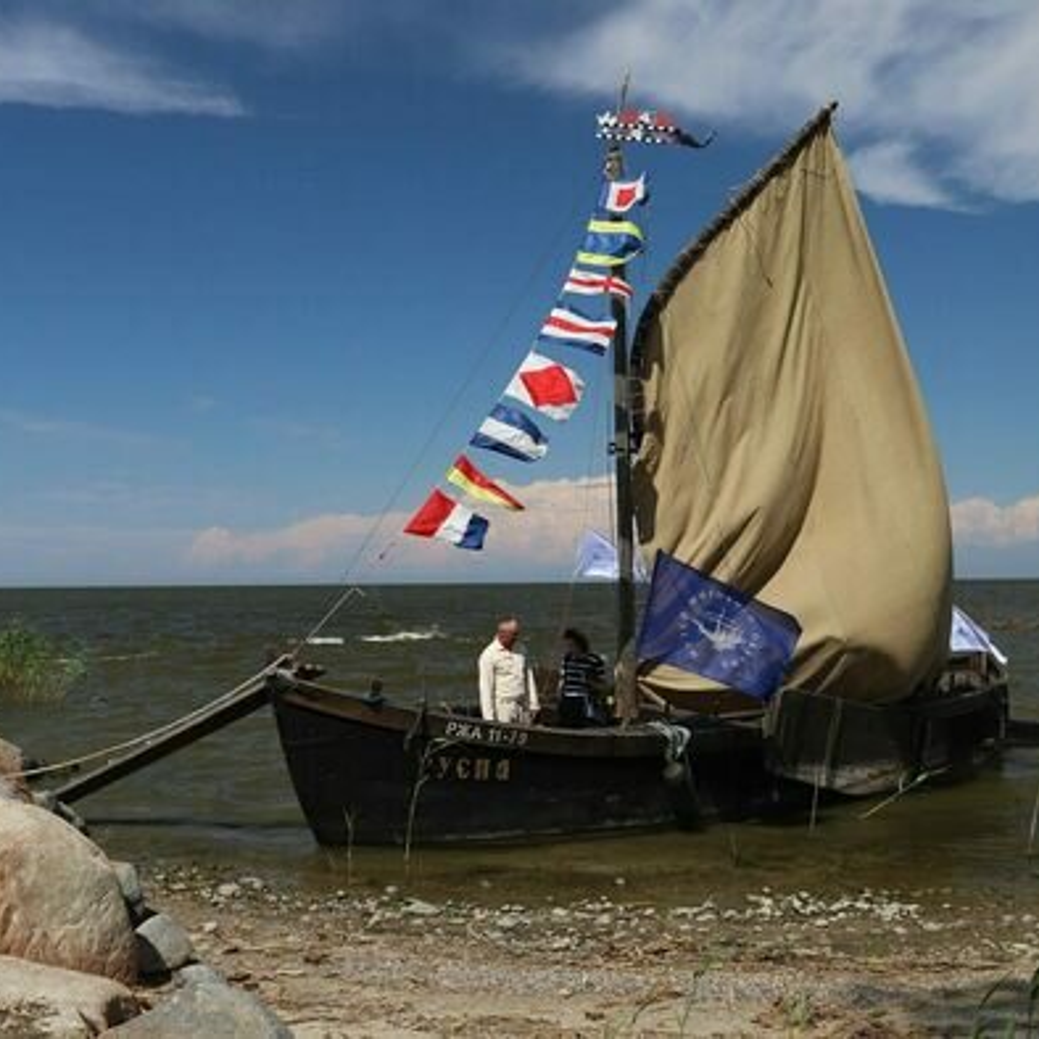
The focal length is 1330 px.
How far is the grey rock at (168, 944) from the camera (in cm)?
673.4
